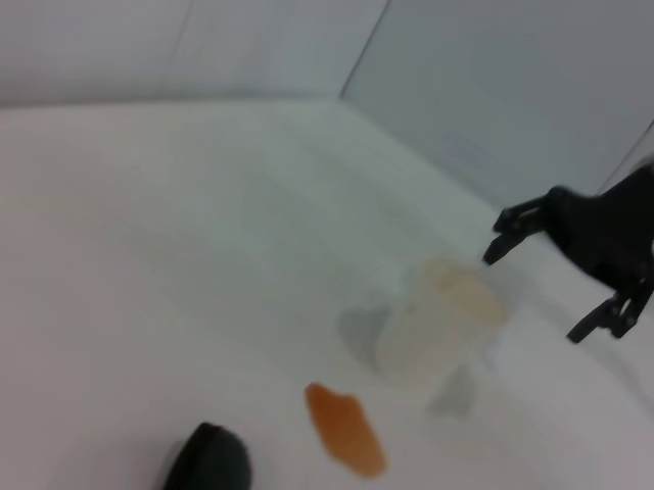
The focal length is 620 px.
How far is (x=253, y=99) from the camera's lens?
2.564 feet

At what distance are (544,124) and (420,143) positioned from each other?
0.573ft

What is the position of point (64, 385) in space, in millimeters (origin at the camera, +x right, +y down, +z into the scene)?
(-124, 67, 306)

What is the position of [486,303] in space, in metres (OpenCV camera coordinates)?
(0.120, 0.040, 0.448)

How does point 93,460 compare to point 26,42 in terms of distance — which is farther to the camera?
point 26,42

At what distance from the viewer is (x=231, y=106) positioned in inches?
28.68

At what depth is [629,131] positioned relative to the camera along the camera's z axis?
801 millimetres

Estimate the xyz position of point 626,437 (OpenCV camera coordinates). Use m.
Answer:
(0.276, 0.171, 0.565)

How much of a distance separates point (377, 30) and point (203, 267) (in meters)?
0.60

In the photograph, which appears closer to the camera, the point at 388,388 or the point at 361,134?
the point at 388,388

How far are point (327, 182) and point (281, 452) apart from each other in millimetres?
399

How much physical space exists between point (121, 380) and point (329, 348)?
0.524 ft

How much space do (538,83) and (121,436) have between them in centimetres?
72.4

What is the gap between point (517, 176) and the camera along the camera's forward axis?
0.87 meters

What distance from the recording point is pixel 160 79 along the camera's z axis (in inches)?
24.05

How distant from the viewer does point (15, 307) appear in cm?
32.9

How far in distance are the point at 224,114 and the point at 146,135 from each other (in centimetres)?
15.2

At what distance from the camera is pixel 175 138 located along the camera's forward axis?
1.927 feet

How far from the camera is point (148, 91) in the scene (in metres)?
0.61

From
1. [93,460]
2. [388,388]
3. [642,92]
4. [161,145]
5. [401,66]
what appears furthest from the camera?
[401,66]

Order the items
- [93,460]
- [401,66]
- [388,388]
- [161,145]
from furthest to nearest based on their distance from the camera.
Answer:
[401,66]
[161,145]
[388,388]
[93,460]

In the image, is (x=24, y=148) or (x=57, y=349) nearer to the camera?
(x=57, y=349)

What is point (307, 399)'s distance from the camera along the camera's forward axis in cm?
38.6
